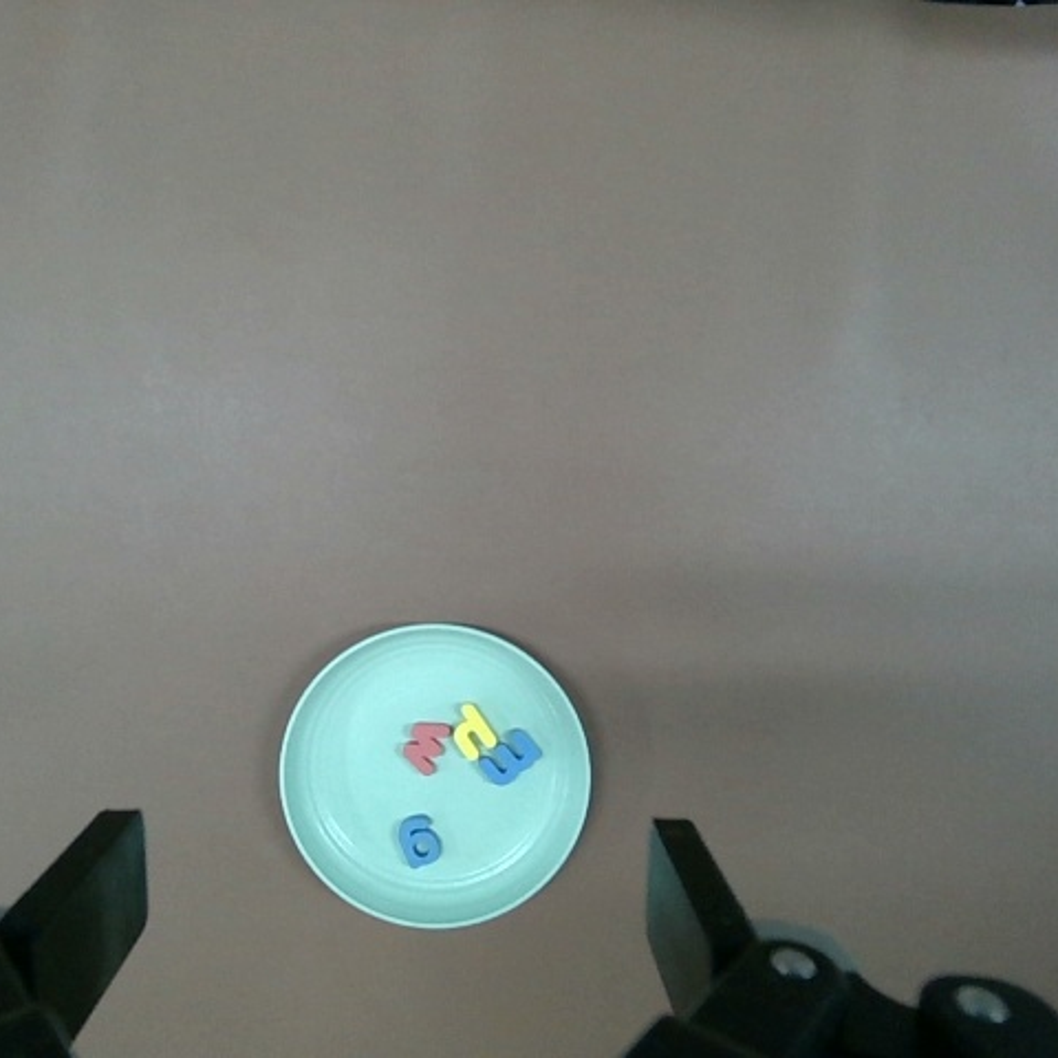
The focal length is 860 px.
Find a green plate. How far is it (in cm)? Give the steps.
Pixel: (336, 794)
Edges: (281, 776), (591, 776)
Span in pixels = 591 − 281 = 310 px
Actual span ≈ 20.0 cm
Distance from the camera = focal length × actual span / span in pixels = 860 × 20.0 / 310 = 55.5 cm
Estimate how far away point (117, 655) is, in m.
0.57
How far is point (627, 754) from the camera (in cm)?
57.2
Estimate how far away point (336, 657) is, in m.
0.57
